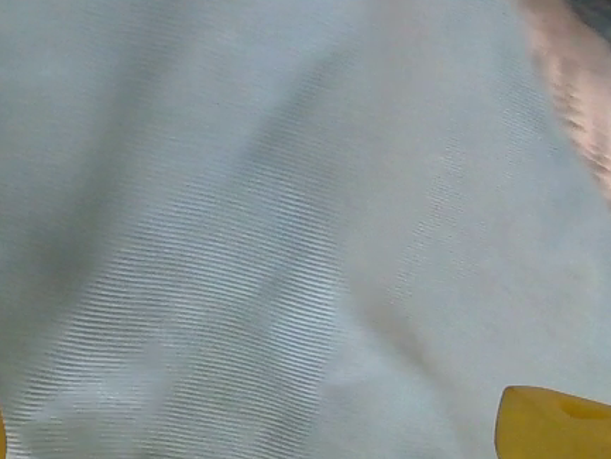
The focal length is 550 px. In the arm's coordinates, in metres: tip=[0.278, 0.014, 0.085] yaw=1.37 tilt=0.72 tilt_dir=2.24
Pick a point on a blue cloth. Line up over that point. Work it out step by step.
Blue cloth: pixel (232, 188)
Where the gripper would land: (122, 355)
Offset right in the picture ≈ 0.036 m
Offset up in the picture ≈ 0.050 m
Picture right, in the arm's axes = (cos(yaw), sin(yaw)) = (cos(1.37), sin(1.37)) = (0.199, 0.980)
Picture up, in the arm's axes = (-sin(yaw), cos(yaw)) = (-0.980, 0.199)
Move = offset right · picture right + offset up · picture up = 0.036 · (0.199, 0.980) + 0.050 · (-0.980, 0.199) = (-0.042, 0.045) m
Goal = tip + move = (0.278, 0.014) + (-0.042, 0.045) = (0.236, 0.059) m
Distance to move = √((-0.042)² + 0.045²) = 0.062 m
Lined up to begin with (within 0.02 m)? 0.062 ≥ 0.02, so no
